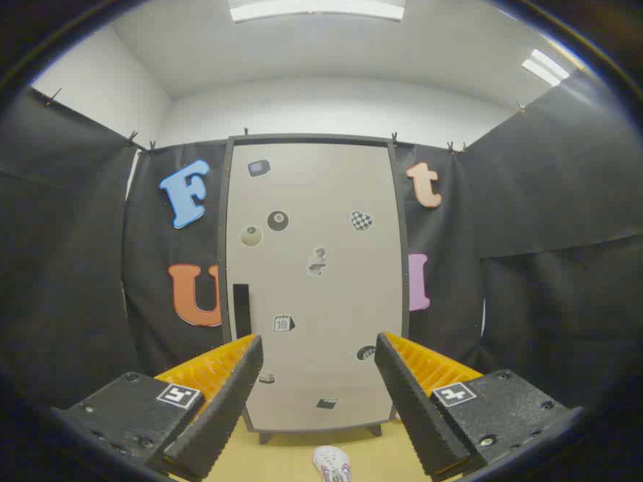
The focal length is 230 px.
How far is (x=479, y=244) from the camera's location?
1.086 meters

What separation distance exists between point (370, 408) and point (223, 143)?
1326 millimetres

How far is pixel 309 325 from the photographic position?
0.430m

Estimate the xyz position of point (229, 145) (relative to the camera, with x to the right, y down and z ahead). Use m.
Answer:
(-0.214, -0.258, 0.475)

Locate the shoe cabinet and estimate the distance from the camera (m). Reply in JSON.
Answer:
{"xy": [317, 198], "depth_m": 0.482}

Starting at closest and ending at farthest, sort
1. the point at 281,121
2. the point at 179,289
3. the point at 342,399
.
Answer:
the point at 342,399, the point at 179,289, the point at 281,121

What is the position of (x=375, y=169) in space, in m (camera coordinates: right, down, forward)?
(0.125, -0.190, 0.510)

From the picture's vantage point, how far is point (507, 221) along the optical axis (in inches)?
34.21

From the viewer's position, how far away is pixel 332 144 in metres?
0.515

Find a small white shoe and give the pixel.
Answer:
[333,468]

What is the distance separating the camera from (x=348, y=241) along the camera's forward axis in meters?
0.471

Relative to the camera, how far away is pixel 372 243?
0.476m

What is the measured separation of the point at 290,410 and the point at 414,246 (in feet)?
3.186

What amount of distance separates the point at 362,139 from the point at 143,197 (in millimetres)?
1028

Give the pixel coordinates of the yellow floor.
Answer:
[284,459]

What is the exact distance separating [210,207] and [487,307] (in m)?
1.513

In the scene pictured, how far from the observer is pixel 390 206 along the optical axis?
49.5 centimetres

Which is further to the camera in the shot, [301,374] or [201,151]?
[201,151]

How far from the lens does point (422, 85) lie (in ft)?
5.321

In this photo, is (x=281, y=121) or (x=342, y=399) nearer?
(x=342, y=399)

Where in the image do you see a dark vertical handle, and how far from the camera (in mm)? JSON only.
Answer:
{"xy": [241, 310], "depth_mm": 413}
